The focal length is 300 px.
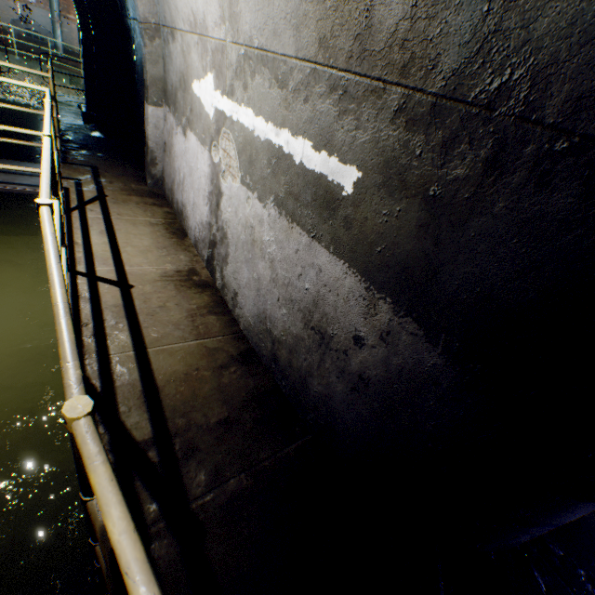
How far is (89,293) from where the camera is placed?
2816mm

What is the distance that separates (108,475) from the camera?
2.31 ft

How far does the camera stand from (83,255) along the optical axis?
3229mm

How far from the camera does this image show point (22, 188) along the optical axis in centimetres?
396

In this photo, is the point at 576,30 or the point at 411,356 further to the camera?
the point at 411,356

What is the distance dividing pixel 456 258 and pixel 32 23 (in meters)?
27.2

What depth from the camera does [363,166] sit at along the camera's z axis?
5.17 ft

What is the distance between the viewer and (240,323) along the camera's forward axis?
10.1 ft

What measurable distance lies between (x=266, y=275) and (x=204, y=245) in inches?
60.9

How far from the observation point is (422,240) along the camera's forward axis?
1.40 meters

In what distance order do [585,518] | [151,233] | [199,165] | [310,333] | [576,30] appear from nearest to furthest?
[576,30], [310,333], [585,518], [199,165], [151,233]

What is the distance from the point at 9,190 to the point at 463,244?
209 inches

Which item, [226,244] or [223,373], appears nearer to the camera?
[223,373]

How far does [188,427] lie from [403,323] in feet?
5.34

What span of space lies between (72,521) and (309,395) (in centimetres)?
203

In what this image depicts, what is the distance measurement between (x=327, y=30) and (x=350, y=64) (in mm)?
241

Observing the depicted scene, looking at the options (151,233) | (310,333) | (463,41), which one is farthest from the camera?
(151,233)

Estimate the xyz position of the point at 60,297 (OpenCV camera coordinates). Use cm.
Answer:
(-86, 0, 108)

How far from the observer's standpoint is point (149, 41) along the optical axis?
4070 millimetres

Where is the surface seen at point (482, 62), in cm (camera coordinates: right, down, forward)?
(64, -81, 103)

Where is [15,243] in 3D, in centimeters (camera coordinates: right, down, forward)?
(-427, -82, 450)

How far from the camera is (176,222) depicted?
4.48m

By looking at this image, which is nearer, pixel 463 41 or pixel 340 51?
pixel 463 41
